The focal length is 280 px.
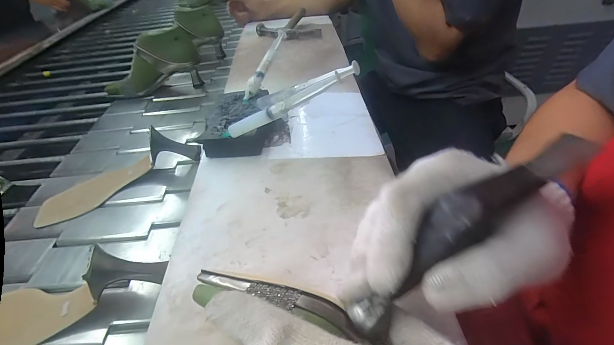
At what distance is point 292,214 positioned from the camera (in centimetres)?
31.1

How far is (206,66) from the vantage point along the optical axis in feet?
2.569

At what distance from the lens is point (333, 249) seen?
27.5 cm

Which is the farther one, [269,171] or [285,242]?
[269,171]

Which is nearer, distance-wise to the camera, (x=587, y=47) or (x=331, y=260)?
(x=331, y=260)

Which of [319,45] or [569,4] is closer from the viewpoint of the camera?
[319,45]

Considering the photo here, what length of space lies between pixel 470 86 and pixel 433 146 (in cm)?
17.0

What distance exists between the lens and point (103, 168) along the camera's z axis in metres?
0.491

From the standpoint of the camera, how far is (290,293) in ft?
0.562

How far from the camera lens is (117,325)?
0.293 metres

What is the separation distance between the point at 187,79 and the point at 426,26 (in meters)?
0.576

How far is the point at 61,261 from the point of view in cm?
35.6

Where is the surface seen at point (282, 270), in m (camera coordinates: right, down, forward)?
(-0.023, 0.092, 0.267)

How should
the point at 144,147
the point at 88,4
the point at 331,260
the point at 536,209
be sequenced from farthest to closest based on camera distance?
1. the point at 88,4
2. the point at 144,147
3. the point at 331,260
4. the point at 536,209

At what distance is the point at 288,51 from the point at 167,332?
0.592 m

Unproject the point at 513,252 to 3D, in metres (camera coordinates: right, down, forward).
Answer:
(0.102, 0.040, 0.141)

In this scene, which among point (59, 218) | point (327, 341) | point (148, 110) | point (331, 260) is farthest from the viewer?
point (148, 110)

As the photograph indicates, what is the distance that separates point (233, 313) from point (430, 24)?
639mm

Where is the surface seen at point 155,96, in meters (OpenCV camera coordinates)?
(-0.357, -0.180, 0.671)

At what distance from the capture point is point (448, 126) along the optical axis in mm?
748

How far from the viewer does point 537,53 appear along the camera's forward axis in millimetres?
1209

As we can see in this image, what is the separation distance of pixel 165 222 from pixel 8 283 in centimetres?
18.4

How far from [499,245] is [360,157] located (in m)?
0.240
